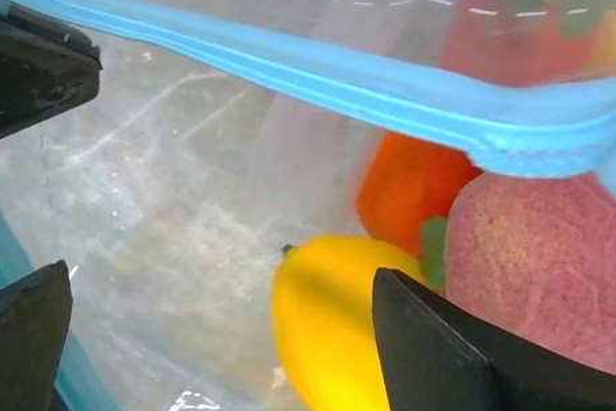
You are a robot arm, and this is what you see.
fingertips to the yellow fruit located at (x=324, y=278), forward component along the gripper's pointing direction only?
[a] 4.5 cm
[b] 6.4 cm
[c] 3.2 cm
c
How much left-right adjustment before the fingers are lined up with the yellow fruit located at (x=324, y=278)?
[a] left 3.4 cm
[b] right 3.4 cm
b
